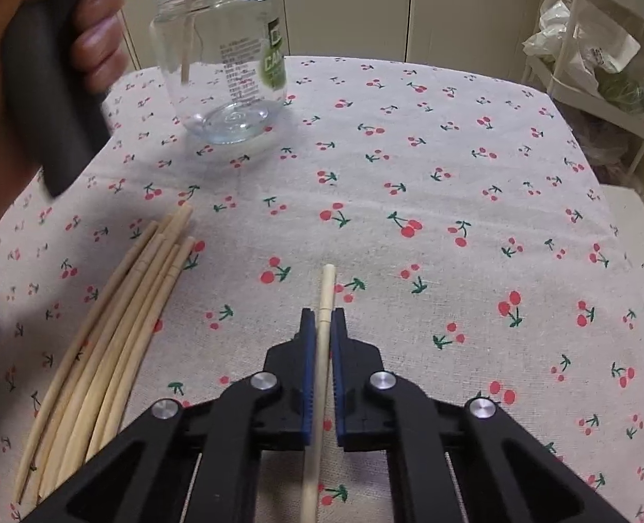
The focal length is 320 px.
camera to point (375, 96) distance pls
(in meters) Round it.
0.23 meters

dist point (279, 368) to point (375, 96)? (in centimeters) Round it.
22 centimeters

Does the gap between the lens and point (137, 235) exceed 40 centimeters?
no

